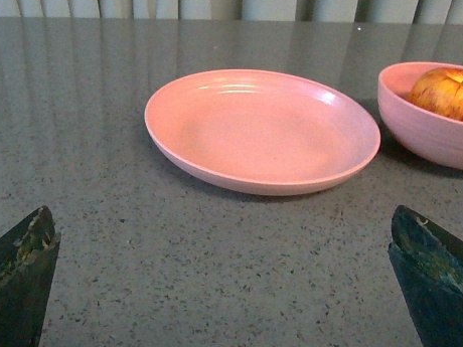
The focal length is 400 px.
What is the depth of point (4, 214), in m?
0.269
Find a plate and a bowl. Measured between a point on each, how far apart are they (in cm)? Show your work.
Plate: at (261, 127), depth ≈ 36.7 cm
Bowl: at (437, 137), depth ≈ 29.0 cm
Gap in the image plane ≈ 11.3 cm
Depth gap = 36.7 − 29.0 = 7.7 cm
Straight-line distance = √(gap in the image plane² + depth gap²) = √(11.3² + 7.7²) = 13.7 cm
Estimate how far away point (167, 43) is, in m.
0.600
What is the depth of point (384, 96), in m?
0.323
